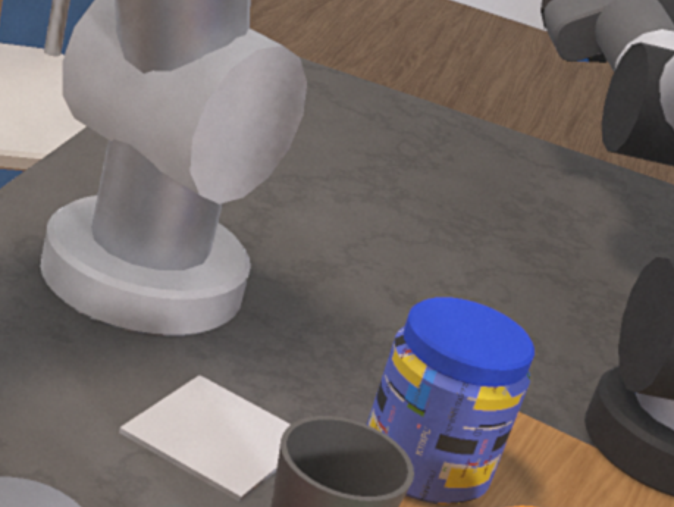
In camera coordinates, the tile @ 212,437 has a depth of 0.812 m.
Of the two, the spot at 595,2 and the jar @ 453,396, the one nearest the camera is the jar @ 453,396.
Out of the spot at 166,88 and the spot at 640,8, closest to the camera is the spot at 166,88.
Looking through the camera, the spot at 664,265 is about 0.890 m away.
